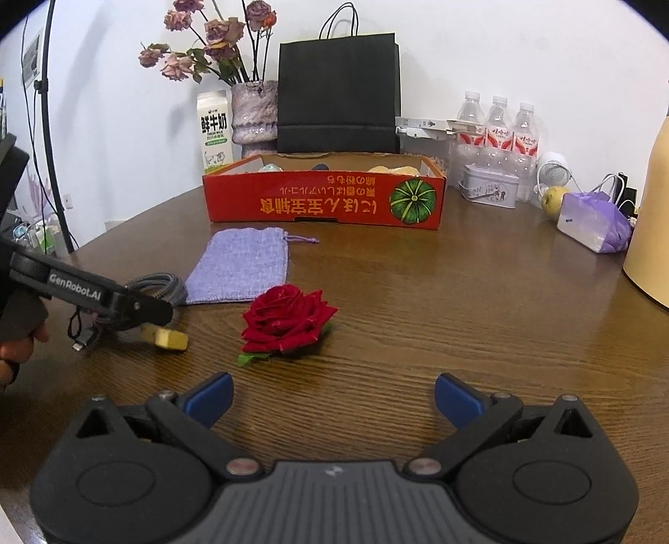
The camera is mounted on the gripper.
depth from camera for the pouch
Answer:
From the viewpoint of this photo, the pouch is 289 mm away.
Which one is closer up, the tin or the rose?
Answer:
Between the tin and the rose, the one more in the foreground is the rose.
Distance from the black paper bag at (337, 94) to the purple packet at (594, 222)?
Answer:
The purple packet and the black paper bag are 516 mm apart.
